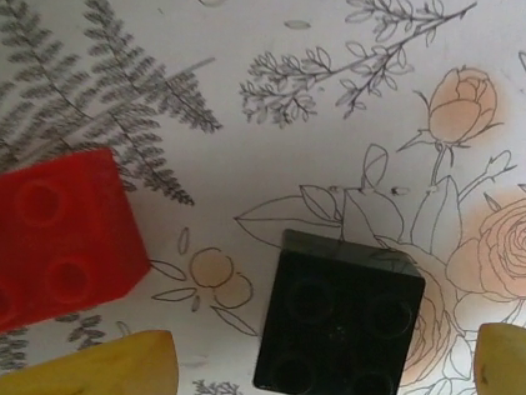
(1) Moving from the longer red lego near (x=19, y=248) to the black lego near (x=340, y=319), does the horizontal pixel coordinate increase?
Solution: yes
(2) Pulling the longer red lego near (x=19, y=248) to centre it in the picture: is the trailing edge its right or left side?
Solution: left
